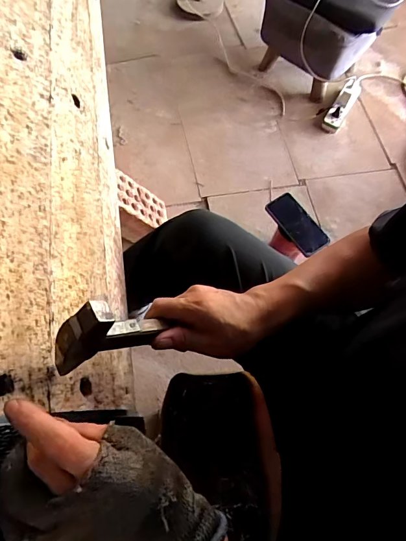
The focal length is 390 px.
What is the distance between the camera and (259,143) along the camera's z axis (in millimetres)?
1193

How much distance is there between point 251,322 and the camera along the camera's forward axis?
0.403 metres

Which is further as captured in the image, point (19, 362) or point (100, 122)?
point (100, 122)

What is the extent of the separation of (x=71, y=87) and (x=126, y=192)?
0.373 metres

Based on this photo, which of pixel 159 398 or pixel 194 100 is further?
pixel 194 100

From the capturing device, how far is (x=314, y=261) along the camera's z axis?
0.466m

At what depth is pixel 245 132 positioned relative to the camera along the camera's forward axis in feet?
3.993

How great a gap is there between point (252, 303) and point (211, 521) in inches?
8.10

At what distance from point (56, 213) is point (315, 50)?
1.001 metres

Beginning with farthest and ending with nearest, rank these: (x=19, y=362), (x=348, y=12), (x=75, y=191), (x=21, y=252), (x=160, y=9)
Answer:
(x=160, y=9) > (x=348, y=12) > (x=75, y=191) > (x=21, y=252) > (x=19, y=362)

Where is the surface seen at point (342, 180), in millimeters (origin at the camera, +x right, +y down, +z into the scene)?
(415, -268, 1152)

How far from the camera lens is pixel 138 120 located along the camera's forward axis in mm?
1205

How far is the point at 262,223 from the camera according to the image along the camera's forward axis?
1.097 meters

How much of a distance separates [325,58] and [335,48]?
3.3 centimetres

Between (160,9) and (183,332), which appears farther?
(160,9)

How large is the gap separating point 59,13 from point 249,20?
1.019 meters

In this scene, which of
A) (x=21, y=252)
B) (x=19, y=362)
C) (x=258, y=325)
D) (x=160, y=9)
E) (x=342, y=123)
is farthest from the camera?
(x=160, y=9)

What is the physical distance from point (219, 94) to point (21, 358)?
1171 millimetres

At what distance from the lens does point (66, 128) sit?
0.478m

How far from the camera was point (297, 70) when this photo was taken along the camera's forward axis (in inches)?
50.18

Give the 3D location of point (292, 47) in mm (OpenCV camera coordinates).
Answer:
(282, -702, 1214)

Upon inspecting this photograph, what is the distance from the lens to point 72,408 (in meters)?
0.350

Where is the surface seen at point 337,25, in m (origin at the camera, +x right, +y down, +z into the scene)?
(0.364, -0.662, 1.045)
